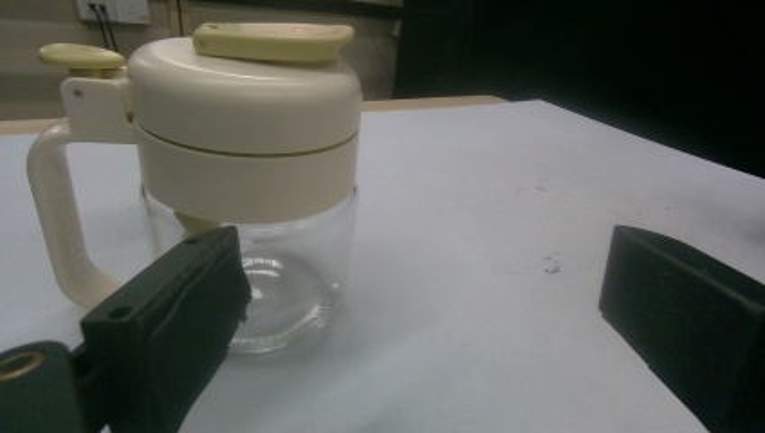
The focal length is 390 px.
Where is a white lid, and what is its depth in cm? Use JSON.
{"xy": [230, 105], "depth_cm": 11.2}
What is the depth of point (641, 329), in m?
0.074
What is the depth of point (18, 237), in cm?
21.1
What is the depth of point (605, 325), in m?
0.223
